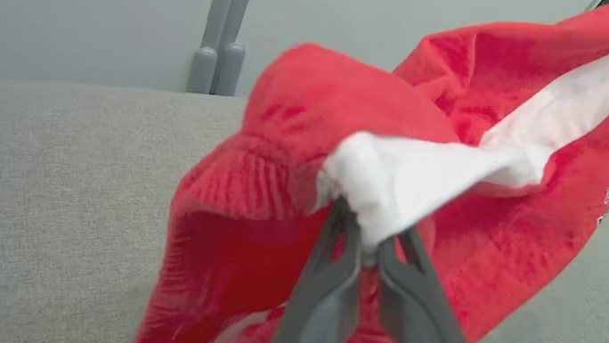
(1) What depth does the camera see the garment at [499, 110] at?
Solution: 20.2 centimetres.
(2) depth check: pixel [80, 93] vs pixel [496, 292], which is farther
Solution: Pixel [80, 93].
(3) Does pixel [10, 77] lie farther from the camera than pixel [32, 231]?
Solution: Yes.
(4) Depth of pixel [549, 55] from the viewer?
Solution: 19.5 centimetres.
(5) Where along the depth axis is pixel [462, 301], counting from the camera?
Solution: 18.4 centimetres.
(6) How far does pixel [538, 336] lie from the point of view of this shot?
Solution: 42.1 centimetres.
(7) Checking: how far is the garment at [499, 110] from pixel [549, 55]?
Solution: 3.5 centimetres.
